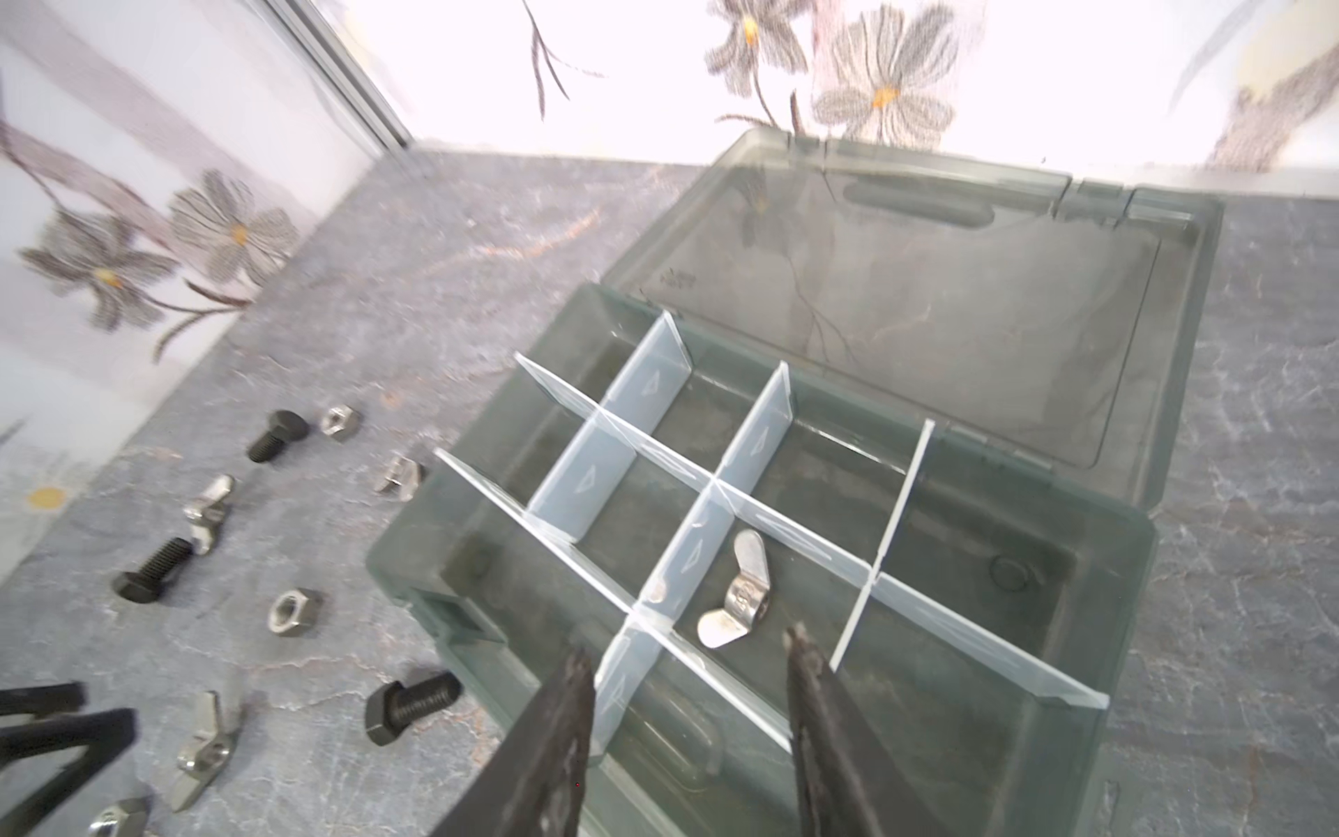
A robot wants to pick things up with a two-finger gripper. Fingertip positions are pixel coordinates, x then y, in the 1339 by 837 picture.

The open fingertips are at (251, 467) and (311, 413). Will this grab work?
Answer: Yes

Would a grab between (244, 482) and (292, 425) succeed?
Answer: No

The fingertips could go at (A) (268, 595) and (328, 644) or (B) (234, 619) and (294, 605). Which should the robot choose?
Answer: A

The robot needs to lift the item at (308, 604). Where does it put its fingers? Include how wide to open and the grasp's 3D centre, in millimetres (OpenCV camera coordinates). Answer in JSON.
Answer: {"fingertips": [[280, 658], [317, 574]], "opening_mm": 46, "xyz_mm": [-246, 127, 300]}

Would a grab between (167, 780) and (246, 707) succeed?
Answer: Yes

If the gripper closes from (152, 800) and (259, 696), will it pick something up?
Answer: Yes

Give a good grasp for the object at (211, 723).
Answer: [[162, 776], [250, 708]]

